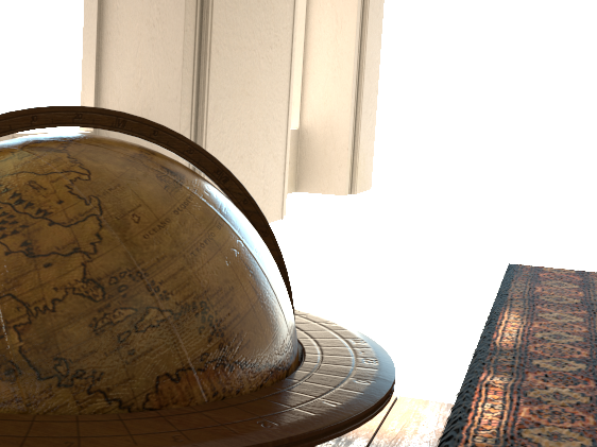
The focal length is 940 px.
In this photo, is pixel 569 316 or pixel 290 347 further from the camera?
pixel 569 316

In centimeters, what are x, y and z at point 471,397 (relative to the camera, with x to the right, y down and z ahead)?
(89, 91, 497)

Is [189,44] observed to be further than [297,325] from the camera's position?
Yes

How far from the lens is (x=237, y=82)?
10.5 meters

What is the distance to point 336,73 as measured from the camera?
54.9ft

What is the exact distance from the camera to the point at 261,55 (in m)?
11.2

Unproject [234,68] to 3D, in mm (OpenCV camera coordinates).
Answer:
(-710, -1708, 10336)

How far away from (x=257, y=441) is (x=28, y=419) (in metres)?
0.34

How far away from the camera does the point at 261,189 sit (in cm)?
1173

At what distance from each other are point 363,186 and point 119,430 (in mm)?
16789

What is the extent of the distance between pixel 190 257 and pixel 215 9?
838cm

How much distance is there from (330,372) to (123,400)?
44cm

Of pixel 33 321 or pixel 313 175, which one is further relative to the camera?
pixel 313 175

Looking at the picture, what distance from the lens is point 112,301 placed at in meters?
1.45

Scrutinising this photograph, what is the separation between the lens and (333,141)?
16879 millimetres

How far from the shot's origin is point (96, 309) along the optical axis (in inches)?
56.7

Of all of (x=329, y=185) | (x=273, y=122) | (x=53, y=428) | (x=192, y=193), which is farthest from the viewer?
(x=329, y=185)

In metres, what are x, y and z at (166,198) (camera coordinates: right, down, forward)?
(-0.23, -0.04, 1.62)

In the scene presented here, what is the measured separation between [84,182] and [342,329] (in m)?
0.75

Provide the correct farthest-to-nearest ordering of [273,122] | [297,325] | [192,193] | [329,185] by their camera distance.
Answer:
[329,185] → [273,122] → [297,325] → [192,193]

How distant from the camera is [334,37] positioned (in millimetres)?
16685

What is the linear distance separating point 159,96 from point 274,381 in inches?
309

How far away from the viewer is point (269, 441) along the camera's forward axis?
1363mm
